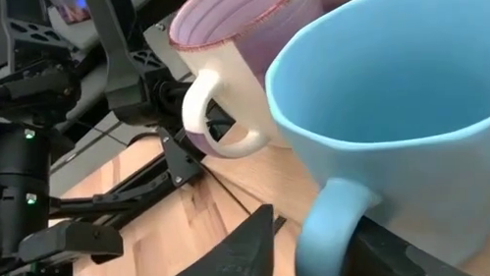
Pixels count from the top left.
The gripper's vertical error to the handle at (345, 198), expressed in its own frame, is 16 millimetres up.
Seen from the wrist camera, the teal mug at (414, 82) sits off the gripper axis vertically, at 41 millimetres up.
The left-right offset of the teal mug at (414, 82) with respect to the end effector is 46 millimetres to the right.
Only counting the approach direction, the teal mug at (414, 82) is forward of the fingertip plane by 36 millimetres.
